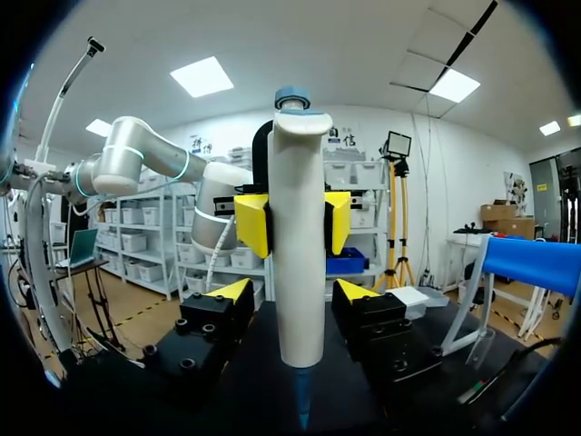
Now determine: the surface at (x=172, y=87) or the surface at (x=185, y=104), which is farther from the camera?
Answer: the surface at (x=185, y=104)
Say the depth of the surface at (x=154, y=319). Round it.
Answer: ~138 cm
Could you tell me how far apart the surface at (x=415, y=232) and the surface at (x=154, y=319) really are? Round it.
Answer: ~328 cm
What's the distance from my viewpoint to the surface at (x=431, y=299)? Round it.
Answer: ~48 cm
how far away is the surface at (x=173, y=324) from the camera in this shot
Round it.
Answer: ~139 cm
